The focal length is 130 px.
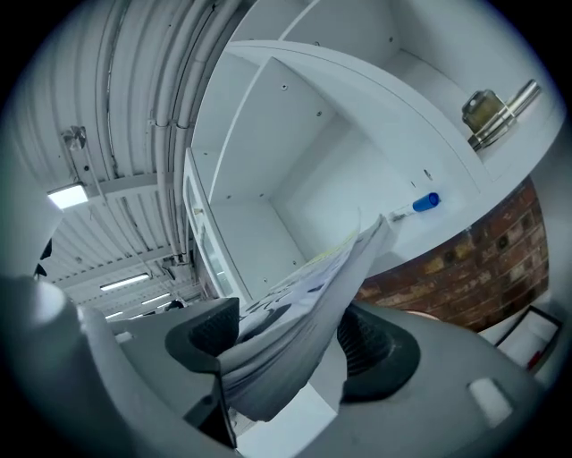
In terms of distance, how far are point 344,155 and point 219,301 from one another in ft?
1.28

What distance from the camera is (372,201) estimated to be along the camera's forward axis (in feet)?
0.98

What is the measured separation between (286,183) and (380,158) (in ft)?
0.98

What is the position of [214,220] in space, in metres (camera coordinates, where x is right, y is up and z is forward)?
(-0.209, 0.025, 0.360)

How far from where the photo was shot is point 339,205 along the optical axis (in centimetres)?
36.1

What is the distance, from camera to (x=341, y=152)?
0.32 meters

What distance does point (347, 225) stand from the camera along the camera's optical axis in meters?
0.36

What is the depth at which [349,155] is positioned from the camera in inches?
12.02

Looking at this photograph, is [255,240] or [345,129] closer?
[345,129]

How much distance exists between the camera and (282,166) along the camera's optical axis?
15.72 inches

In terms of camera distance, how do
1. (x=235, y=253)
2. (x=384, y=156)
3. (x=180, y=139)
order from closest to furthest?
(x=384, y=156) → (x=235, y=253) → (x=180, y=139)

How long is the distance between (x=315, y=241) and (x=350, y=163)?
0.26 meters

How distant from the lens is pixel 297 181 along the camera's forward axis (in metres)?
0.43

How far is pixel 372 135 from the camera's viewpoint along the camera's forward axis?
0.20 metres

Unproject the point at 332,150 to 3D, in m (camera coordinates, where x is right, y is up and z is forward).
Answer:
(0.126, 0.214, 0.329)

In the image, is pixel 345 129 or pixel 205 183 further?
pixel 205 183

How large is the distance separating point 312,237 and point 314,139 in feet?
1.00
